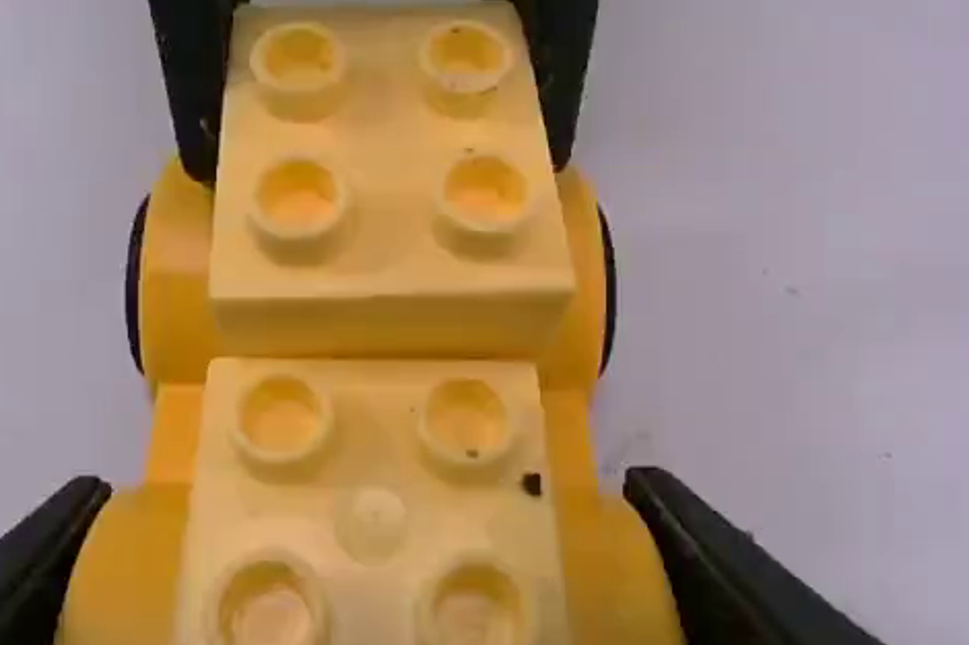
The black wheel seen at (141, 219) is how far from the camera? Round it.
10 centimetres

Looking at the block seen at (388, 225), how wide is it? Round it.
3 centimetres

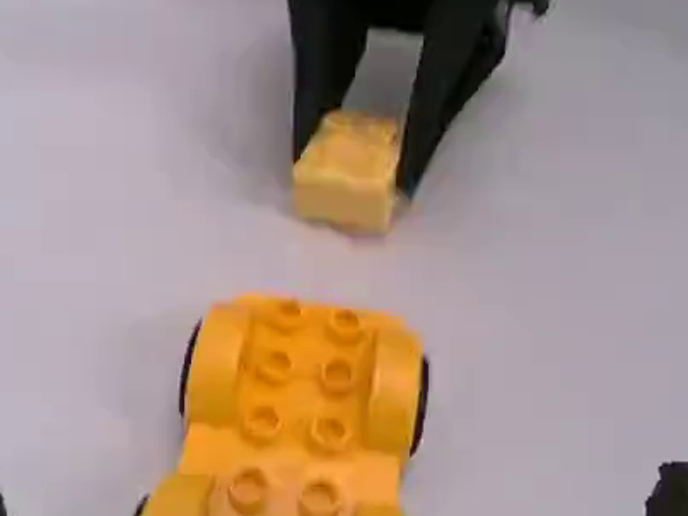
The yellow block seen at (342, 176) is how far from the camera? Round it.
22 centimetres

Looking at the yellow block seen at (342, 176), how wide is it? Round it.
3 centimetres

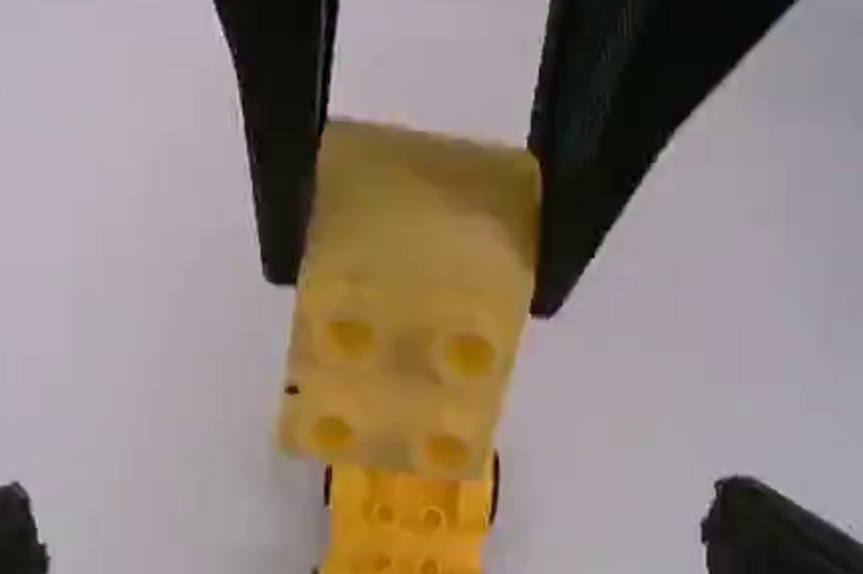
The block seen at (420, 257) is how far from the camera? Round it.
10 centimetres

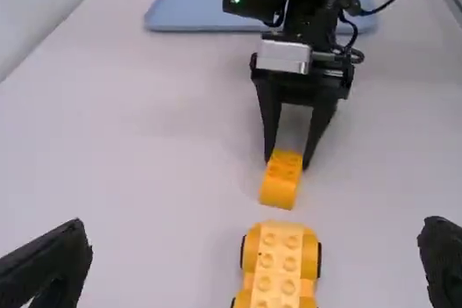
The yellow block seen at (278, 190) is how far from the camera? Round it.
31 centimetres

